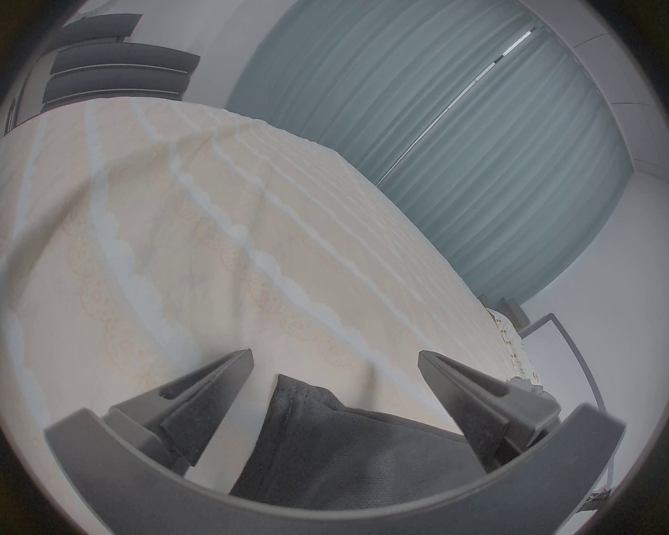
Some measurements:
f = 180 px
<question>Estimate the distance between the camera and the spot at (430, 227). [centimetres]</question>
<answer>122.2 cm</answer>
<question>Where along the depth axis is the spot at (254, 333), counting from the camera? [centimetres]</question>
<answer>8.8 cm</answer>
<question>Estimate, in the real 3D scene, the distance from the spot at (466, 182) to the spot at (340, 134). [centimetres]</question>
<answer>96.0 cm</answer>
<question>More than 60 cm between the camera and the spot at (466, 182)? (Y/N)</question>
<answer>Y</answer>
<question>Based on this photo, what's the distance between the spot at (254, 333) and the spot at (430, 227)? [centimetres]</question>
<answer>140.5 cm</answer>
